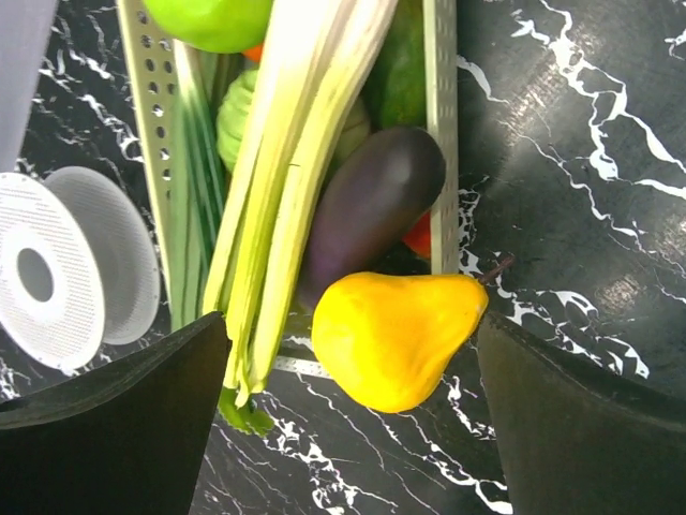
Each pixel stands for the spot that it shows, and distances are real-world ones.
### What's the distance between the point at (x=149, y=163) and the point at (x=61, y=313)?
about 22.0 centimeters

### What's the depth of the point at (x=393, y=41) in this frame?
about 25.4 centimeters

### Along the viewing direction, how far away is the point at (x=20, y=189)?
about 43.0 centimeters

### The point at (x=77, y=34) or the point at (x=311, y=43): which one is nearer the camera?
the point at (x=311, y=43)

